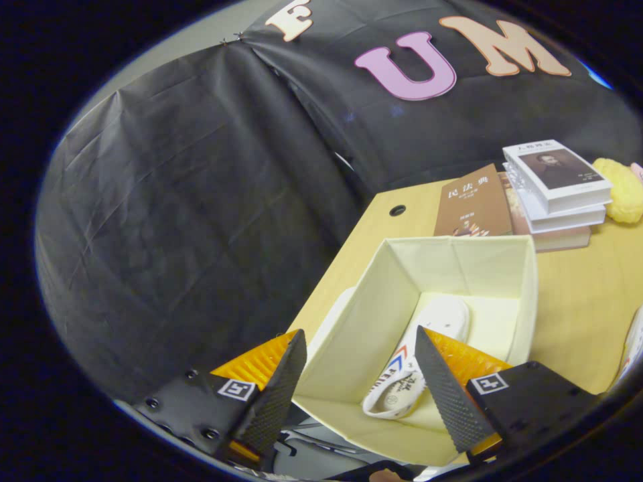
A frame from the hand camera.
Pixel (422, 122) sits 25.1 inches from the camera.
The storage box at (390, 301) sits 11.5 inches from the camera.
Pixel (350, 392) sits 9.1 inches from the camera.
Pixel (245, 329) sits 26.9 inches from the camera.
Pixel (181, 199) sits 23.1 inches from the camera.
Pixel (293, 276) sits 31.9 inches from the camera.
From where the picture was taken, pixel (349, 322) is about 9.6 inches away.
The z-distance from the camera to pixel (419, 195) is 25.4 inches.
